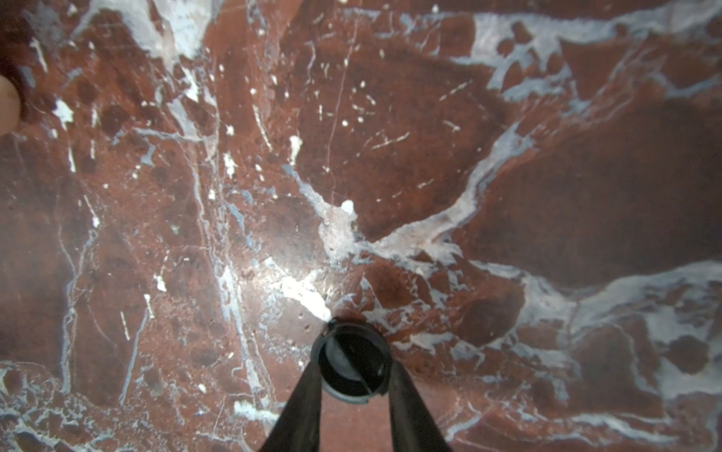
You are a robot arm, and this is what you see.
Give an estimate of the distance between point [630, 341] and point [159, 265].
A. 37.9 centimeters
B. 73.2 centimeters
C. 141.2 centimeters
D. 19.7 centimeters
D.
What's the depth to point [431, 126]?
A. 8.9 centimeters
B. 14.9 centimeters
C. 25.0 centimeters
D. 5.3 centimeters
A.
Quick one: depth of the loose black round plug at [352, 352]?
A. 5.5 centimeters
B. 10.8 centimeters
B.
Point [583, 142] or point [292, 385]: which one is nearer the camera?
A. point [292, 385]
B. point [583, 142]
B.
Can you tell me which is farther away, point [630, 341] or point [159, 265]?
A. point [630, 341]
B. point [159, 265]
B.
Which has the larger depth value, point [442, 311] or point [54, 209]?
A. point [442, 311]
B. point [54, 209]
B.
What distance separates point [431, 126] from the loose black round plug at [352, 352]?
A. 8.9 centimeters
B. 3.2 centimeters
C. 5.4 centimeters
A.
